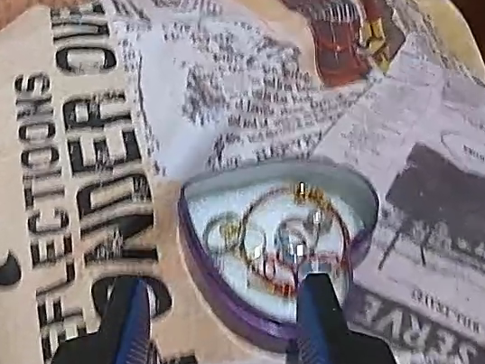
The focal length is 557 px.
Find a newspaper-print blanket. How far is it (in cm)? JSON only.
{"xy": [43, 129], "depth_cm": 32.3}
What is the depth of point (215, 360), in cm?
24.2
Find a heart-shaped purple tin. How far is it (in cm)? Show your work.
Location: (194, 244)
Opposite edges: (191, 274), (373, 230)
Size in the image = √((373 - 191)² + (274 - 230)²) = 187 px
True size ≈ 9.1 cm
Distance = focal length × true size / size in the image = 557 × 9.1 / 187 = 27.1 cm
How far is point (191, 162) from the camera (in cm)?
31.4
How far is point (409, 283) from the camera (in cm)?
27.2
